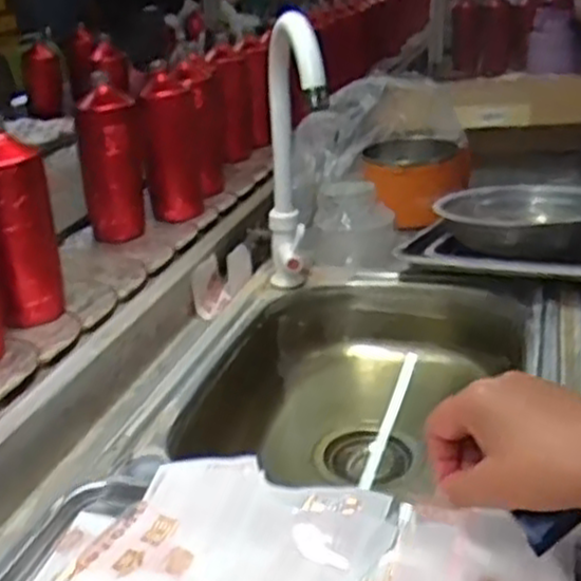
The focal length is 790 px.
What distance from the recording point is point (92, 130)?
1023mm

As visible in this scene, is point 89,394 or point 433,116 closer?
point 89,394

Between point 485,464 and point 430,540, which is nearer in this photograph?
point 485,464

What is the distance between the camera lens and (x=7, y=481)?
629mm

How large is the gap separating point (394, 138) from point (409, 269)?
33.4 centimetres

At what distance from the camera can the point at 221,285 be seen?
1.007 meters

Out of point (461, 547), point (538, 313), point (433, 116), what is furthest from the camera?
point (433, 116)

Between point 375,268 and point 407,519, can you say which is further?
point 375,268

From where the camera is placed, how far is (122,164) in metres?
1.038

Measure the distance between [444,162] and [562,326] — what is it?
343mm

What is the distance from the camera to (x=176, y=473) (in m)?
0.581

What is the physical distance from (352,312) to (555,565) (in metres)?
0.514

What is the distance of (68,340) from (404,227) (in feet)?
1.722

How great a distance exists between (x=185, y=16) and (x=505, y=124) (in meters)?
1.484

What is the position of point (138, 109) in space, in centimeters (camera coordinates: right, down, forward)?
(-20.7, -24.8, 108.3)

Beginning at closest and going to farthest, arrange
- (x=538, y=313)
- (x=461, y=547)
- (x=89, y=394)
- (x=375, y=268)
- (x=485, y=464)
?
(x=485, y=464) < (x=461, y=547) < (x=89, y=394) < (x=538, y=313) < (x=375, y=268)

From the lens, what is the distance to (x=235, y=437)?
1023mm

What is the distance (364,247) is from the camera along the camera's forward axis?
993mm

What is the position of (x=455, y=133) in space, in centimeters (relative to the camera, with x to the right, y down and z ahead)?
(26.7, -25.3, 130.2)

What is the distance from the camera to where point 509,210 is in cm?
103.7

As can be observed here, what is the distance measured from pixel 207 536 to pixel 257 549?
38 mm

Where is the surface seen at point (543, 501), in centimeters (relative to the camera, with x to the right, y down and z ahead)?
(13.4, 11.2, 42.6)

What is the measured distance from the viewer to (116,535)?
0.549 metres
